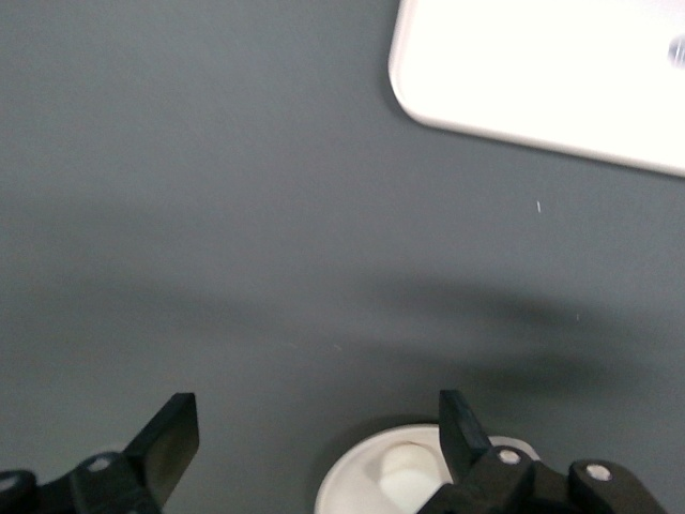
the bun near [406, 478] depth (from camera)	15.1 inches.
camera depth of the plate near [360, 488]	15.2 inches.
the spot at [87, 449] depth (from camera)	15.9 inches.
